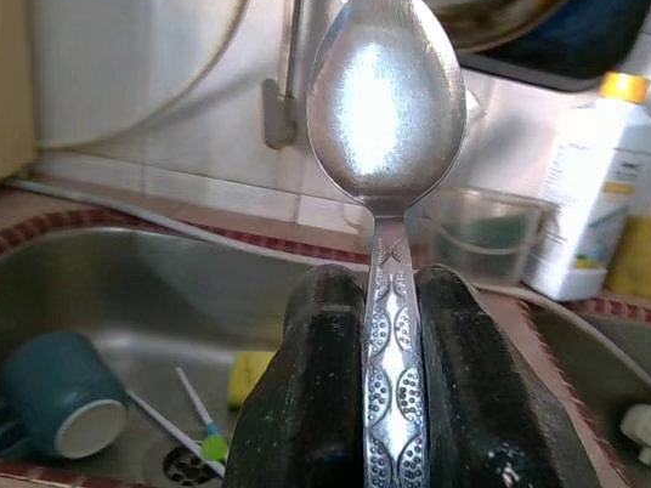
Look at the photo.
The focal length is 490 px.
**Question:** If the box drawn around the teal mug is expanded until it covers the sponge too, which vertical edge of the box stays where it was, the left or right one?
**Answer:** Left.

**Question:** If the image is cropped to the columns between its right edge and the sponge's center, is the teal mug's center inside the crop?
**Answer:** No.

